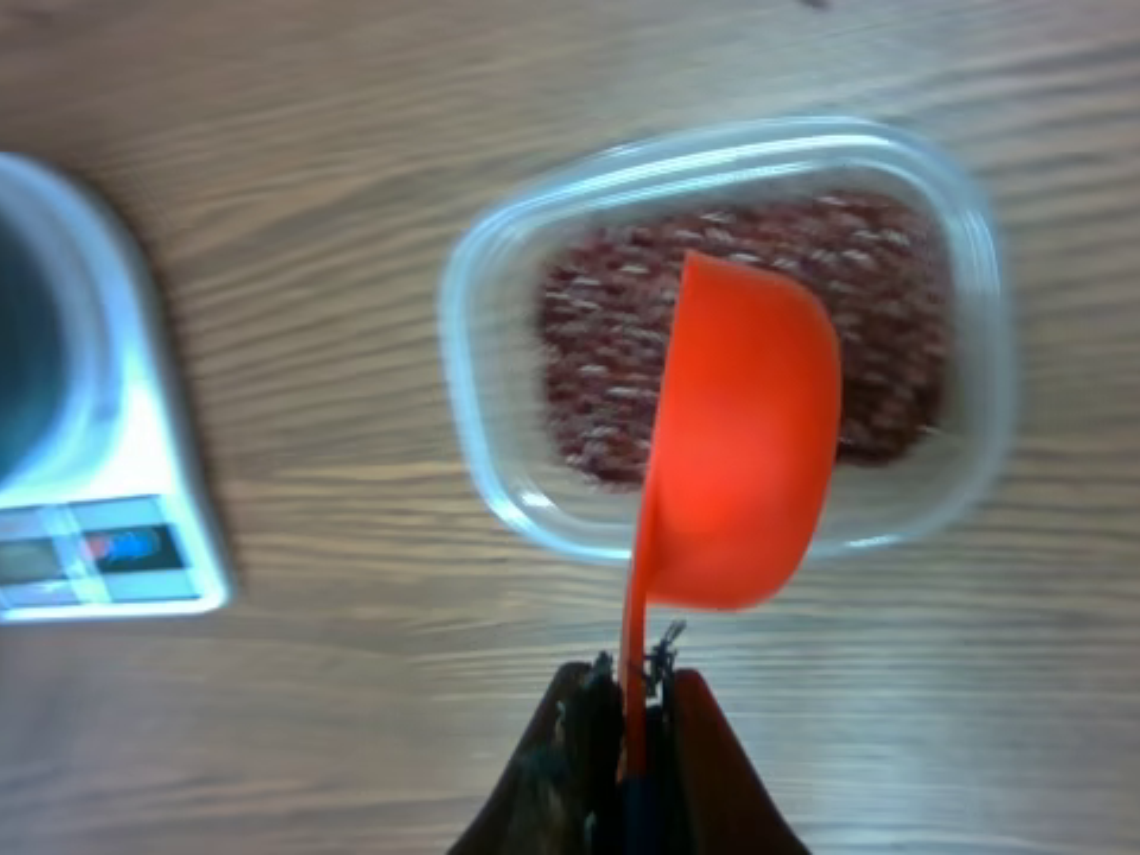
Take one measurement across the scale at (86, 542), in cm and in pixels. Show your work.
Physical size ≈ 21.4 cm
Edge pixels: (63, 176), (86, 617)
Size in pixels = √((86 − 63)² + (617 − 176)²) = 442 px
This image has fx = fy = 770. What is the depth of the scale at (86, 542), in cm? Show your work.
Distance from the camera = focal length × physical size / size in pixels = 770 × 21.4 / 442 = 37.3 cm
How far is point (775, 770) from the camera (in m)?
0.319
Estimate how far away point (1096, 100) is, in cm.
24.1
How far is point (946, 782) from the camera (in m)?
0.300
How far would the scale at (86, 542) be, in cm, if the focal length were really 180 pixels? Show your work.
Distance from the camera = focal length × physical size / size in pixels = 180 × 21.4 / 442 = 8.7 cm
